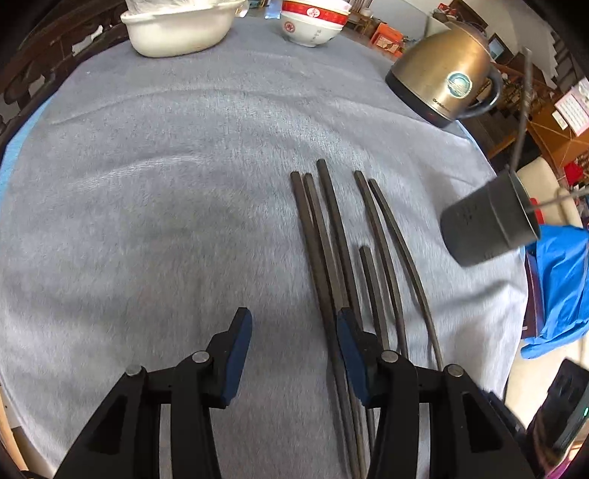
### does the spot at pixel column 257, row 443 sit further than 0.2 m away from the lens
No

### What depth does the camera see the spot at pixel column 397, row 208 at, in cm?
19.3 cm

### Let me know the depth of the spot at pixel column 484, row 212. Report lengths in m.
0.152 m

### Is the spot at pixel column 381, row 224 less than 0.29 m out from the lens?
Yes

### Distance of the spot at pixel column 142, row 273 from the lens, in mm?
114 mm

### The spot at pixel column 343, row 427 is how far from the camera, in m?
0.110 m

